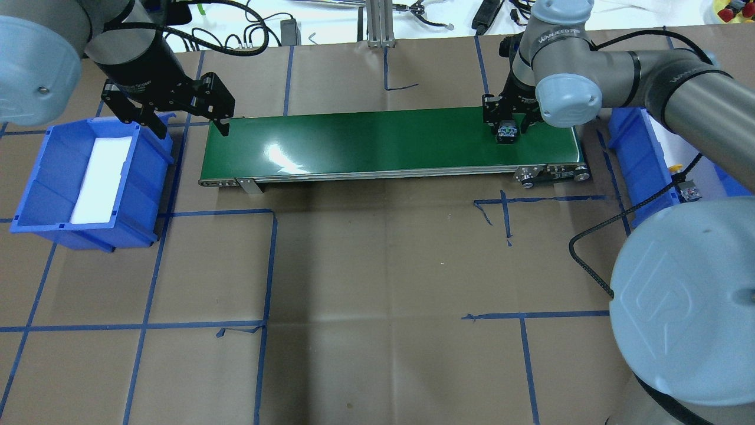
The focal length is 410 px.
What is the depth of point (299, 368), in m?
0.760
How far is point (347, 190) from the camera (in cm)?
90.7
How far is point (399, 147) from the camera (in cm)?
86.6
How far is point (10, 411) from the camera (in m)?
0.751
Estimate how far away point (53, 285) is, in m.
0.859
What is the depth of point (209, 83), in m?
0.497
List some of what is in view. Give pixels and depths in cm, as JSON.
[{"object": "black power adapter", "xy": [291, 33], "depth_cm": 120.8}]
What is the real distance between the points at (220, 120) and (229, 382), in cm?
48.2
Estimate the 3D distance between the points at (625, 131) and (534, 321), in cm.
43.6
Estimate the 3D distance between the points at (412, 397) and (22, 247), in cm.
89.5
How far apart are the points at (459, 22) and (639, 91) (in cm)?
79.1
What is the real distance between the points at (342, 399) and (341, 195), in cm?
40.7
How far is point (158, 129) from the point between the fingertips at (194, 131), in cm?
4.7
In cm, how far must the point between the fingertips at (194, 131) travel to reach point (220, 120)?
6.1
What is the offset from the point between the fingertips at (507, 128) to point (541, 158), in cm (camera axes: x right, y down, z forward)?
6.1, 6.5, -2.6
